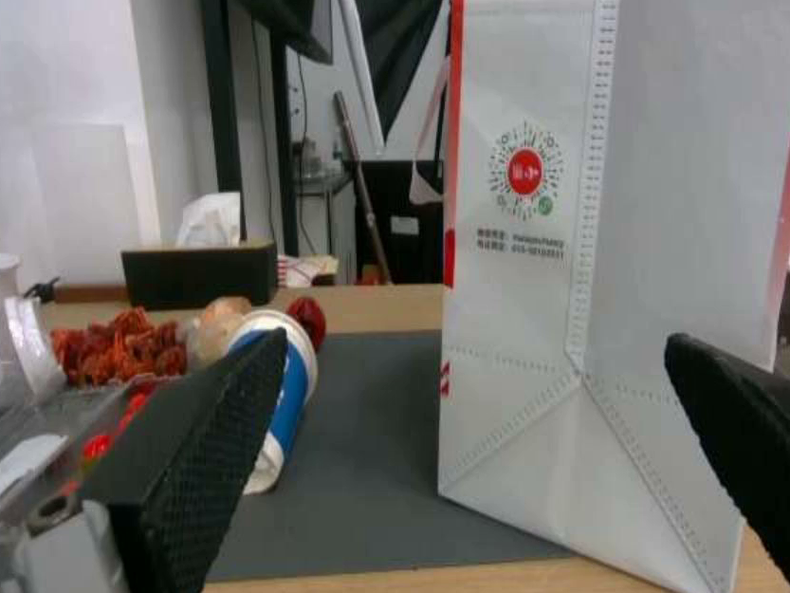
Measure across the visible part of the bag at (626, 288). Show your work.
Physical span ≈ 18.5 cm
Edge pixels: (445, 281), (780, 294)
Apparent span = √((780 − 445)² + (294 − 281)²) = 335 px
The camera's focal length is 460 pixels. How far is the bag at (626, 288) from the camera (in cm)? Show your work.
Depth = focal length × physical span / apparent span = 460 × 18.5 / 335 = 25.4 cm
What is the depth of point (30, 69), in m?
0.754
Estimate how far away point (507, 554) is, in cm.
30.5
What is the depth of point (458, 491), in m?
0.339
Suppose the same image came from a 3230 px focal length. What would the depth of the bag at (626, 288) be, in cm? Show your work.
Depth = focal length × physical span / apparent span = 3230 × 18.5 / 335 = 178.4 cm
